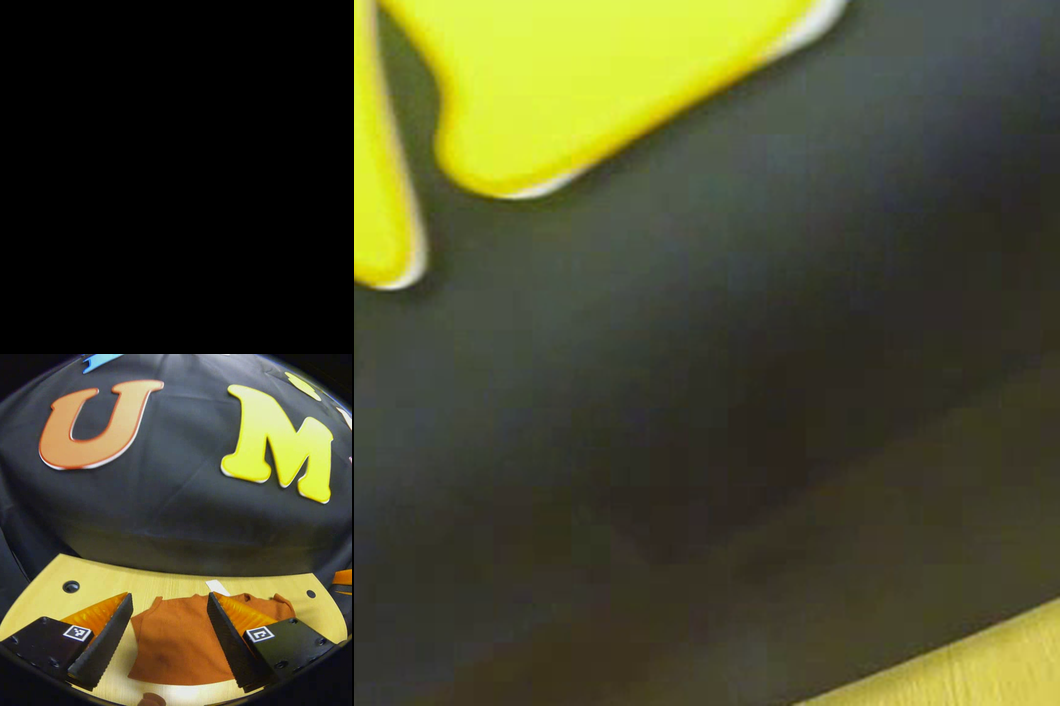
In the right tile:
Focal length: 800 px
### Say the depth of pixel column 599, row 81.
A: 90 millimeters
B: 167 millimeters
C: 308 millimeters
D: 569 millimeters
C

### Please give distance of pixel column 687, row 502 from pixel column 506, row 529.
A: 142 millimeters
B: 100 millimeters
B

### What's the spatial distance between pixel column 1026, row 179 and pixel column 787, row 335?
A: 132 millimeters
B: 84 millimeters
A

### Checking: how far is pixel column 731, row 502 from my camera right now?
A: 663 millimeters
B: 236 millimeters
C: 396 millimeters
C

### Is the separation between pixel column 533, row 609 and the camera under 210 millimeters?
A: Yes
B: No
B

